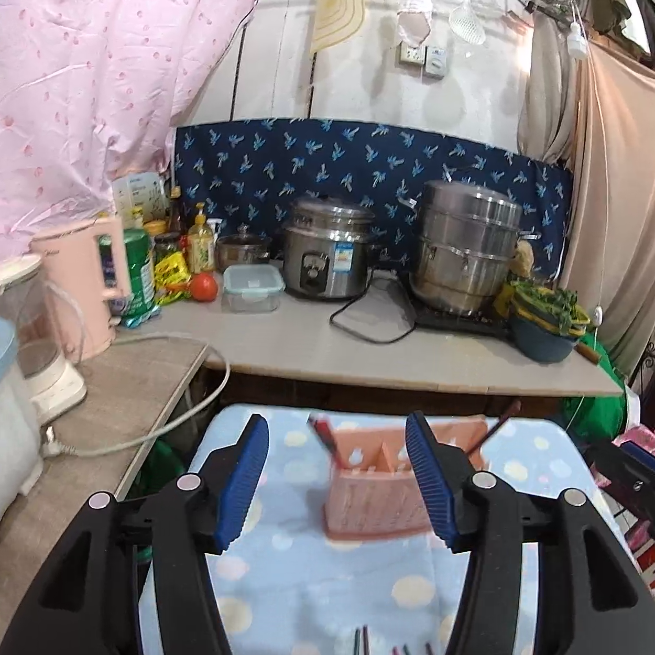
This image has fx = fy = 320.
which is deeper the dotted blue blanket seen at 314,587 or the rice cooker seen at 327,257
Measured from the camera, the farther of the dotted blue blanket seen at 314,587 and the rice cooker seen at 327,257 is the rice cooker.
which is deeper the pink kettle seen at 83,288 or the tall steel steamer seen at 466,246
Measured from the camera, the farther of the pink kettle seen at 83,288 and the tall steel steamer seen at 466,246 is the tall steel steamer.
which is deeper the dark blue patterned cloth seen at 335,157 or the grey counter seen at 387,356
Measured from the camera, the farther of the dark blue patterned cloth seen at 335,157 and the grey counter seen at 387,356 is the dark blue patterned cloth.
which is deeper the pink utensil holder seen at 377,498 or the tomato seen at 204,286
Measured from the camera, the farther of the pink utensil holder seen at 377,498 and the tomato seen at 204,286 is the tomato.
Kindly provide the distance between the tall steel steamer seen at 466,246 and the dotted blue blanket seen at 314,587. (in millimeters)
The real-world distance between the tall steel steamer seen at 466,246 and the dotted blue blanket seen at 314,587 is approximately 716 millimeters.
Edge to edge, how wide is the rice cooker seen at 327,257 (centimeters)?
From the image, the width of the rice cooker seen at 327,257 is estimated at 23.6 centimeters.
